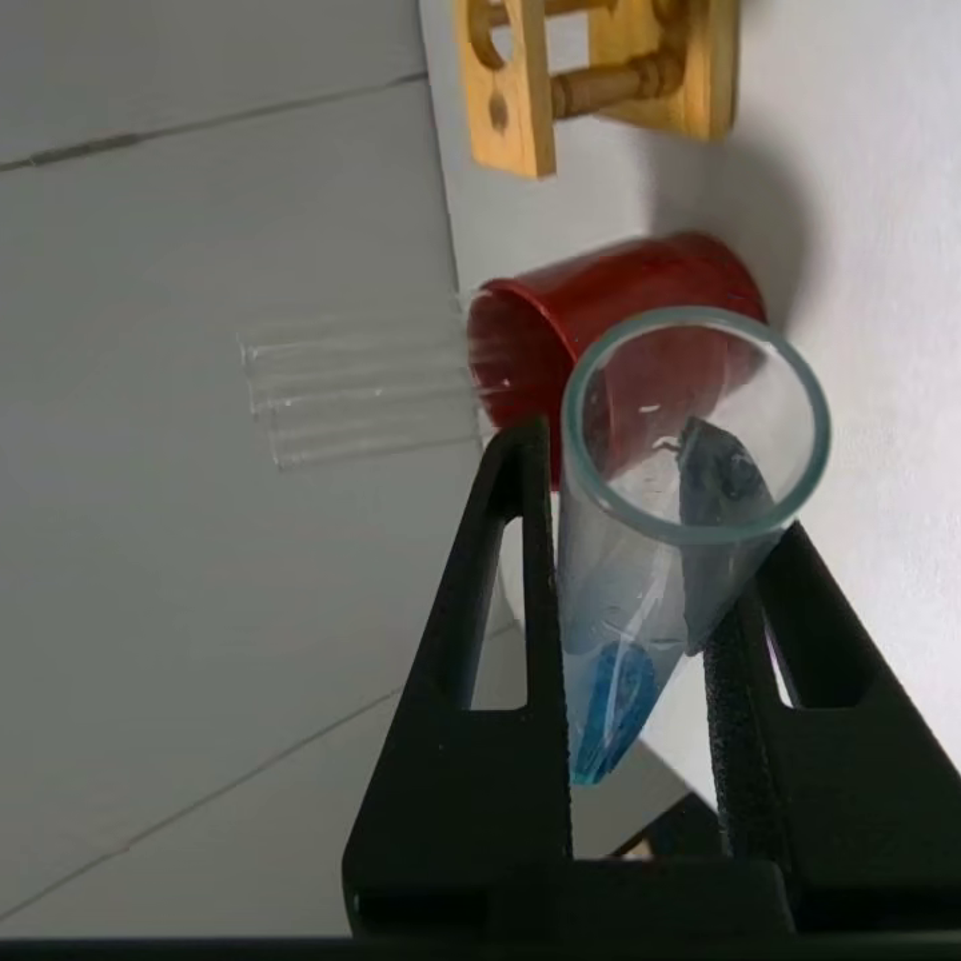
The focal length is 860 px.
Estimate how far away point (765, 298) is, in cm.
32.8
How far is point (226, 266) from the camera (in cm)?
44.6
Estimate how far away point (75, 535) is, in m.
0.459
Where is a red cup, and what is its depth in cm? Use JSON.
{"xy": [547, 311], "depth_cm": 28.3}
